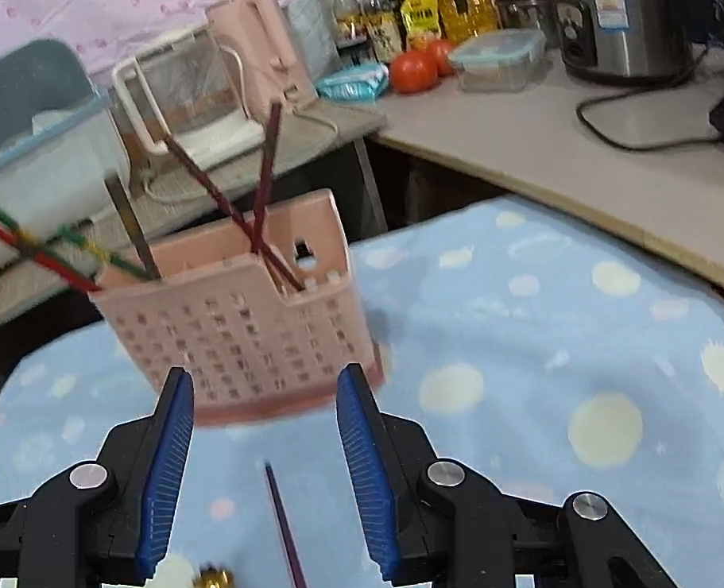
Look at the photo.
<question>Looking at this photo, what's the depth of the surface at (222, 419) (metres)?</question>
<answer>0.385 metres</answer>
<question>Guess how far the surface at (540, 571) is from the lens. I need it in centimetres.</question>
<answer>7.2 centimetres</answer>
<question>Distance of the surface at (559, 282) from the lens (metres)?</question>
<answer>0.423 metres</answer>
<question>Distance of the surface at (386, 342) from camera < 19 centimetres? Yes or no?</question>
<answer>No</answer>
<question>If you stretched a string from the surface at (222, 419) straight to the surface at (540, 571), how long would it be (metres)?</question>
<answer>0.350 metres</answer>
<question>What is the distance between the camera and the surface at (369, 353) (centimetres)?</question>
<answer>37.1 centimetres</answer>
